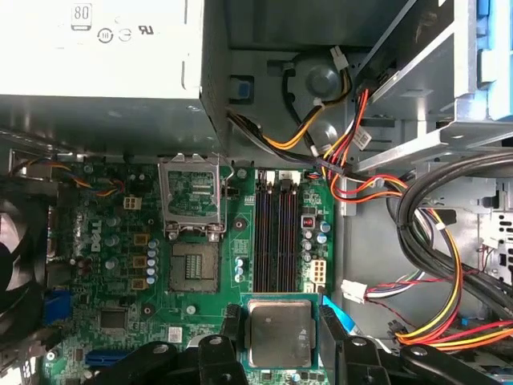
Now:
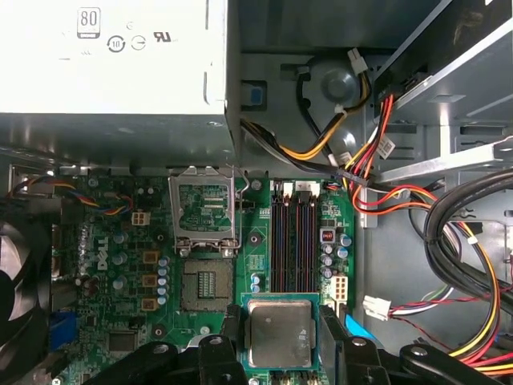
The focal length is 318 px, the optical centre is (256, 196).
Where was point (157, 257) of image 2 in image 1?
[147, 240]
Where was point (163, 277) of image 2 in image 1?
[152, 259]
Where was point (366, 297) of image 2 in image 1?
[344, 281]
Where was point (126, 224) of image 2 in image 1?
[118, 209]
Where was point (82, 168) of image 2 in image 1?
[78, 156]
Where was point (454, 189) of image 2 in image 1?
[421, 177]
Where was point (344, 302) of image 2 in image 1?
[322, 285]
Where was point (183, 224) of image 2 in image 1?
[172, 209]
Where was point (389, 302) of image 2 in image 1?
[365, 286]
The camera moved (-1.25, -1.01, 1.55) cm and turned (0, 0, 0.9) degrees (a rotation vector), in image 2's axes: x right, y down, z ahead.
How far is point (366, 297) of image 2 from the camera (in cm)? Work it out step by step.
Match in image 1: (344, 281)
Lens distortion: small
With the camera's turn undone = (344, 281) rotated by (0, 0, -0.9) degrees = (345, 280)
Parallax in x = 345 - 366 = -21 px
Pixels from centre = 345 - 256 = 89 px
Depth = (focal length * move right - pixels from centre * move ahead) / parallax = (318 * (-1.25) - 89 * 1.55) / (-21) = (-397.5 - 137.95) / (-21) = -535.45 / (-21) = 25.5 cm
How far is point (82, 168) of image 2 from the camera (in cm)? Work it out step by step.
Match in image 1: (78, 156)
Lens distortion: small
With the camera's turn undone = (78, 156) rotated by (0, 0, -0.9) degrees = (77, 159)
Parallax in y = 159 - 168 = -9 px, too small to triangulate
Estimated depth: about 26.1 cm
